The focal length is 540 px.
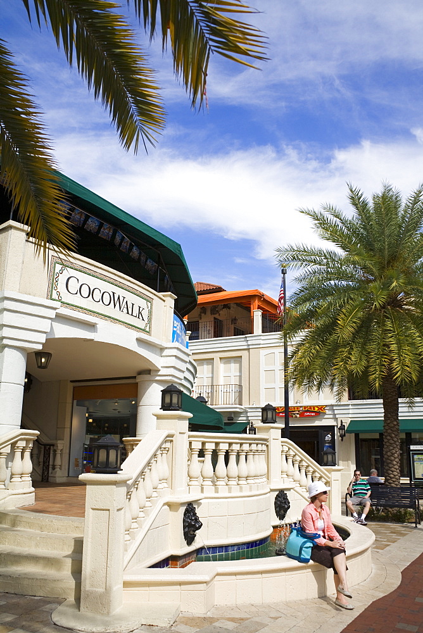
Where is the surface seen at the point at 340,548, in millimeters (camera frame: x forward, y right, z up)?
(6688, 1581, -2848)

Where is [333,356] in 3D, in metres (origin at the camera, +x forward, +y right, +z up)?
(15.88, 3.55, -1.15)

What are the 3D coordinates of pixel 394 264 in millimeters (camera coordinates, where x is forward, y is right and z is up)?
(16047, 5398, 1538)

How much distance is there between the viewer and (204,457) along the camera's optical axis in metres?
8.46

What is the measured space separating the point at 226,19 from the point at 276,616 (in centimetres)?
578

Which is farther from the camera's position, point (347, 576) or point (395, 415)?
point (395, 415)

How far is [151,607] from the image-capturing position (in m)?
5.58

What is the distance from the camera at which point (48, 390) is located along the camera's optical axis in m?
15.6

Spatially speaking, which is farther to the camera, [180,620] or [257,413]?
[257,413]

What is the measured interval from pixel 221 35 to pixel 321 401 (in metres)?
27.3

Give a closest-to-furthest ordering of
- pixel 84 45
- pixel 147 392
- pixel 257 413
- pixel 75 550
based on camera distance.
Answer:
pixel 84 45, pixel 75 550, pixel 147 392, pixel 257 413

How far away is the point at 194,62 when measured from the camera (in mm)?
3869

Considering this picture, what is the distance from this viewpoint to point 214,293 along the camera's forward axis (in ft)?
125

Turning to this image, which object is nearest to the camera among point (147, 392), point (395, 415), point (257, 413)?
point (147, 392)

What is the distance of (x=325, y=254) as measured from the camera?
16469 mm

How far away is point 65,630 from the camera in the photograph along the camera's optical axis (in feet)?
16.4

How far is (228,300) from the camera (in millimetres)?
35656

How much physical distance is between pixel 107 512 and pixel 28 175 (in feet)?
11.3

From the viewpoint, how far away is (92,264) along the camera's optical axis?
35.5 ft

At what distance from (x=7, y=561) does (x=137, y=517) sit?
5.35 ft

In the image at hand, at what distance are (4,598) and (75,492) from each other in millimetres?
5480

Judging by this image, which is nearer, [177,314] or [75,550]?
[75,550]

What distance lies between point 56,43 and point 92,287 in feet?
20.9
